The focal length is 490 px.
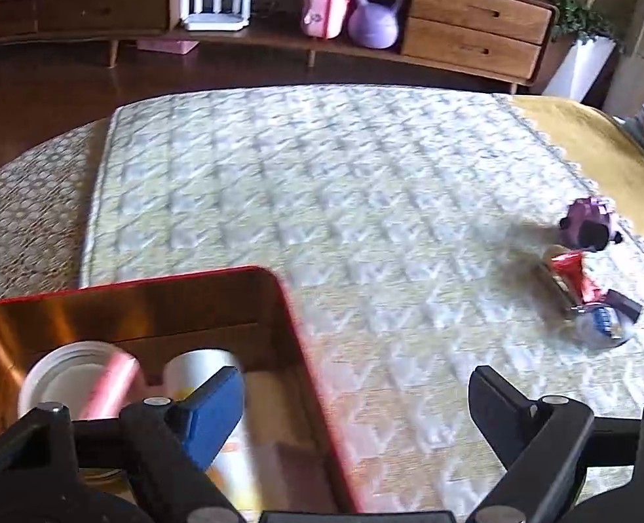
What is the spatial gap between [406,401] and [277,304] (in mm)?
100

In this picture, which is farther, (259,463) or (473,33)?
(473,33)

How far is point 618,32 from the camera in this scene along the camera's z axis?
151.3 cm

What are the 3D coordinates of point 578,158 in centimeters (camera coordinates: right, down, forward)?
(32.1, -13.0, 54.8)

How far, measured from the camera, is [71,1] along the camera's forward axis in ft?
4.81

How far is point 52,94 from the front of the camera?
1534mm

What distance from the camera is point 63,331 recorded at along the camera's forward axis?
262 mm

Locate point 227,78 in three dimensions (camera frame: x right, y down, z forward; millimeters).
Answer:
(-350, -661, 1683)

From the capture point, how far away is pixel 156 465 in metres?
0.07

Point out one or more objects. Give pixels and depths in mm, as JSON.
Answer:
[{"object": "round table", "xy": [2, 227], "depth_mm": 371}, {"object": "white lid", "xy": [58, 371], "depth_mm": 246}]

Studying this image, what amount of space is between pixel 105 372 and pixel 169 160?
0.26 m

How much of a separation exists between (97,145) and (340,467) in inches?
16.36

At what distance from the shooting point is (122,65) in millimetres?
1715

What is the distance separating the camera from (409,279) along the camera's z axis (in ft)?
1.21

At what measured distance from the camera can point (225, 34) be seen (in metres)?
1.63

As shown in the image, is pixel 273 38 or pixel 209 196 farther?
pixel 273 38

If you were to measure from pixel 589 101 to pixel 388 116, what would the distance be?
1586 mm

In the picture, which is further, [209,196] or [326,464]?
[209,196]
